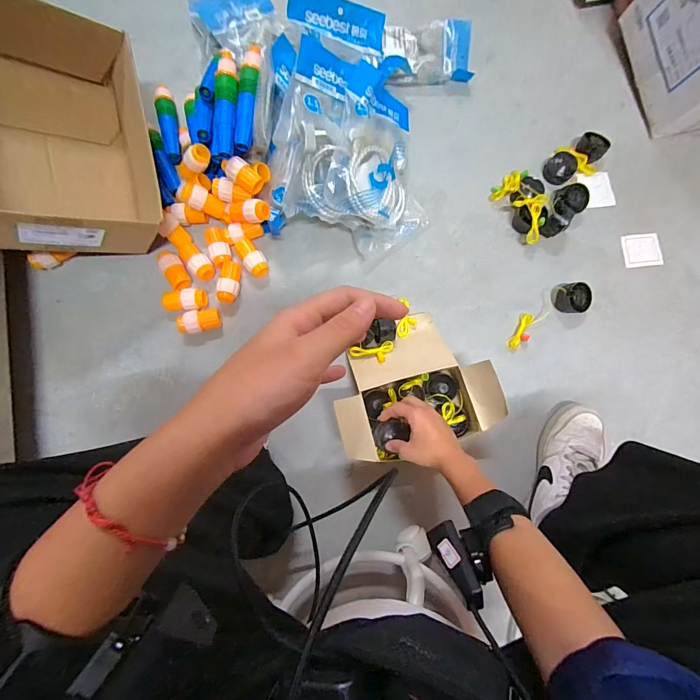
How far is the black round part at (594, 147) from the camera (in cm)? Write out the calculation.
Endpoints: (586, 162), (609, 140)
Real size ≈ 5.8 cm
Size in the image = √((609 − 586)² + (162 − 140)²) = 32 px
Focal length ≈ 360 px
Depth = focal length × real size / size in the image = 360 × 5.8 / 32 = 65.2 cm
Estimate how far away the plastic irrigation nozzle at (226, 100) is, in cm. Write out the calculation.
Endpoints: (227, 52), (223, 160)
Real size ≈ 16.3 cm
Size in the image = √((227 − 223)² + (160 − 52)²) = 108 px
Depth = focal length × real size / size in the image = 360 × 16.3 / 108 = 54.3 cm
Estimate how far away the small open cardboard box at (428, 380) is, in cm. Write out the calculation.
Endpoints: (334, 413), (491, 362)
Real size ≈ 25.1 cm
Size in the image = √((491 − 334)² + (413 − 362)²) = 165 px
Depth = focal length × real size / size in the image = 360 × 25.1 / 165 = 54.8 cm
